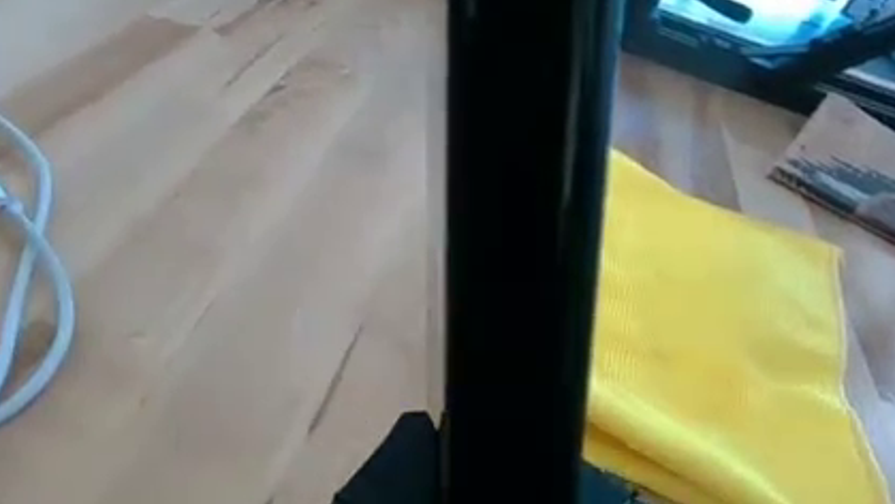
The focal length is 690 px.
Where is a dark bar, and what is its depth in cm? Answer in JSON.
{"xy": [535, 1], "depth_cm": 5.2}
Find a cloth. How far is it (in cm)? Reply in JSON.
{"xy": [725, 423], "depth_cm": 24.1}
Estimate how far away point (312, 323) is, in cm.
24.8
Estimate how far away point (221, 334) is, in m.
0.234
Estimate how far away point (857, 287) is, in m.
0.362
